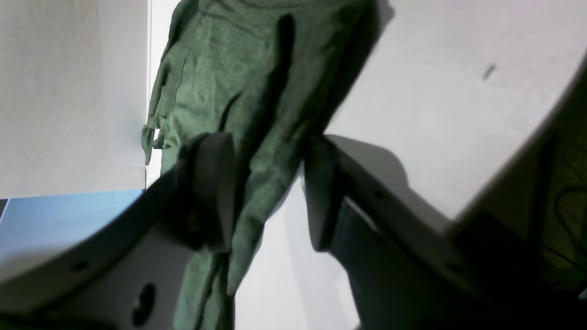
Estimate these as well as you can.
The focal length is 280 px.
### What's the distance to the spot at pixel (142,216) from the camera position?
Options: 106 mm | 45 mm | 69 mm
69 mm

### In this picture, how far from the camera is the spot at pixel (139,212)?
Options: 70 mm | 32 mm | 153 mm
70 mm

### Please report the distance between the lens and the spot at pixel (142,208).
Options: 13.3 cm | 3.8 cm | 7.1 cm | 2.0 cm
7.1 cm

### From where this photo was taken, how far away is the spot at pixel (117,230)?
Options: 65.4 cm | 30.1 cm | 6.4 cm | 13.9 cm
6.4 cm

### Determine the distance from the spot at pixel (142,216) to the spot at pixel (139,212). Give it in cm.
0.2 cm

